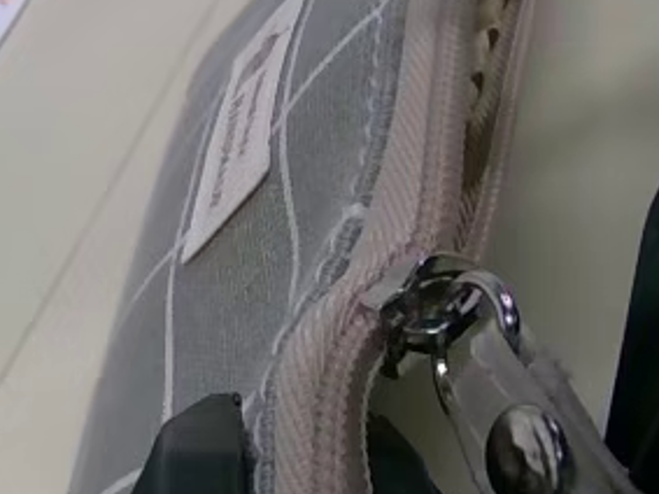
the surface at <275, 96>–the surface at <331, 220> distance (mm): 56
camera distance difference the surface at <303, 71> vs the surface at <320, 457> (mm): 80
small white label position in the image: <252, 131>
